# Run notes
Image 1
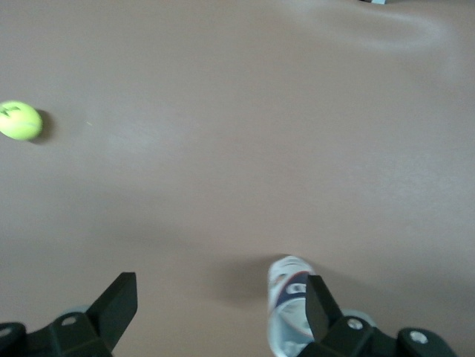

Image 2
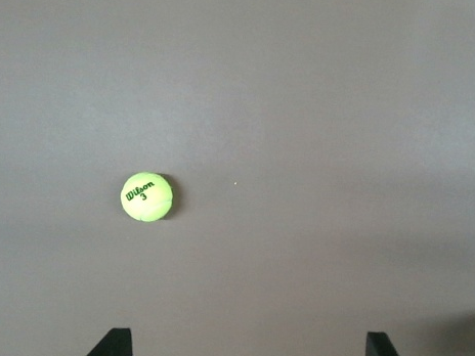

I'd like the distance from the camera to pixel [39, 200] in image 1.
That's 55.6 cm.
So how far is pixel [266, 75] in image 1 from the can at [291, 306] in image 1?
Roughly 38.1 cm.
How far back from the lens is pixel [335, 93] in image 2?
I'd say 55.8 cm.
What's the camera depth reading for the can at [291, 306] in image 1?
Somewhere near 30.9 cm.
